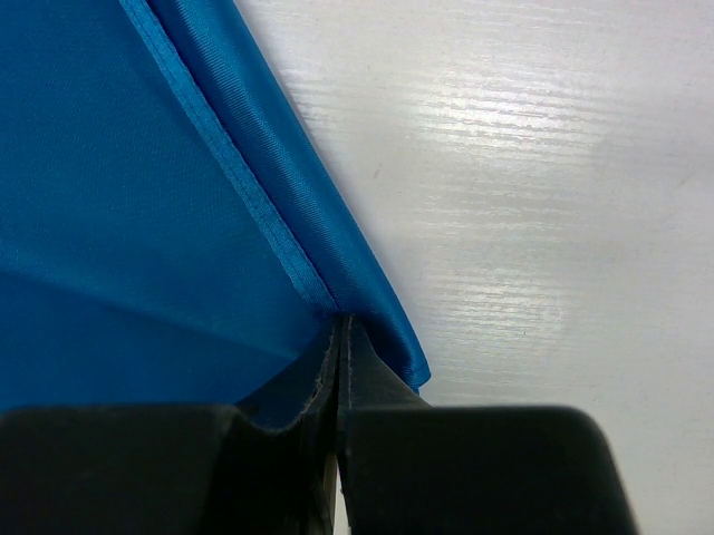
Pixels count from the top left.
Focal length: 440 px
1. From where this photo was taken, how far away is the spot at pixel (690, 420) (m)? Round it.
0.16 metres.
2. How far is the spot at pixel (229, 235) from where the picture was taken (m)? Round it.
0.14 metres.
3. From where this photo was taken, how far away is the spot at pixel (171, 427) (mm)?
33 millimetres.
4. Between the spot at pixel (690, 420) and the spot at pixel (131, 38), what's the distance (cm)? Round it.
23 centimetres.
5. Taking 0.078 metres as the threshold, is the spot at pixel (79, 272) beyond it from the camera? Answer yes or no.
Yes.
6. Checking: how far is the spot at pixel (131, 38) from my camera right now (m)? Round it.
0.13 metres.
